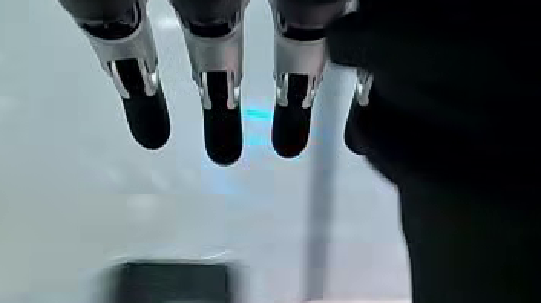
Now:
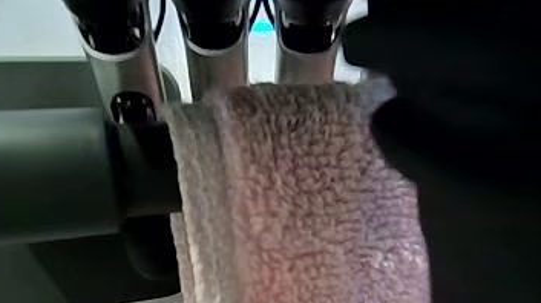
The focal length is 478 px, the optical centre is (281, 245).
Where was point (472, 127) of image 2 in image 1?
on the gripper
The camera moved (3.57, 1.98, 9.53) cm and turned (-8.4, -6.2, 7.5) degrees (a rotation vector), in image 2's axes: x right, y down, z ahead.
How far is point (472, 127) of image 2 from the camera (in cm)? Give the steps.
Match in image 1: it moves with the camera, so can't triangulate
Depth by eye ≈ 6.1 cm
